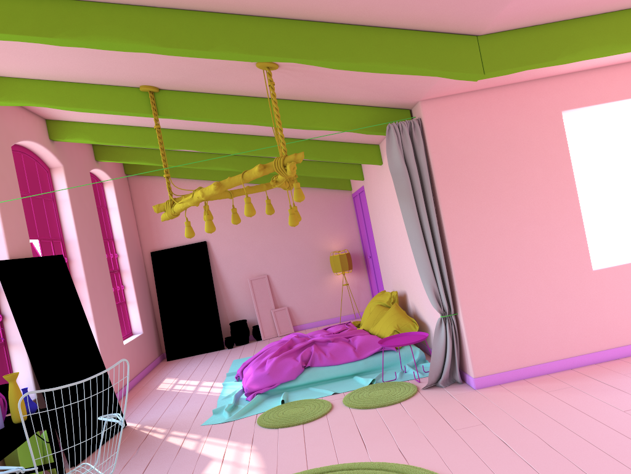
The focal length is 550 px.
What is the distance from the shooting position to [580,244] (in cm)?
553

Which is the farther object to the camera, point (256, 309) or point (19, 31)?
point (256, 309)

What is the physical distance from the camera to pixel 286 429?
5382mm

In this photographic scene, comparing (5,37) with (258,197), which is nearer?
(5,37)

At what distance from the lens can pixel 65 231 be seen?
7850 millimetres

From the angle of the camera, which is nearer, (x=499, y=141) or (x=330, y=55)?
(x=330, y=55)

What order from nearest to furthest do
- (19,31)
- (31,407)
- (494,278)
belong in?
(19,31), (31,407), (494,278)

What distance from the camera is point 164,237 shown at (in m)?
11.2

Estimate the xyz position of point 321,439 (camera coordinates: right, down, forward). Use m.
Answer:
(0.05, 1.77, 4.93)

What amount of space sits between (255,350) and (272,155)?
4.01 m

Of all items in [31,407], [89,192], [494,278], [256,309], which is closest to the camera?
[31,407]

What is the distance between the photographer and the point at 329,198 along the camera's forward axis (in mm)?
11442

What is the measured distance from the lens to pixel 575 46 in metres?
3.80

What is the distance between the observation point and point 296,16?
366 cm

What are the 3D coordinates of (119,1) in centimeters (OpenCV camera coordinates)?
(-129, -159, 360)

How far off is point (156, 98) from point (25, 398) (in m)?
3.08

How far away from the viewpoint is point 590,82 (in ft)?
18.2

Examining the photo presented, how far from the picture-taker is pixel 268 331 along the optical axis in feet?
36.4

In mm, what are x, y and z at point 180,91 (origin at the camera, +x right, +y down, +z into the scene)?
(-1400, -1574, 5656)

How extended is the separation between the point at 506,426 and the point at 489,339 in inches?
47.0

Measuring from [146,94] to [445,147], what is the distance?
3.09 meters

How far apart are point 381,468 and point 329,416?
1573 millimetres

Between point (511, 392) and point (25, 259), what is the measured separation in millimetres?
5228
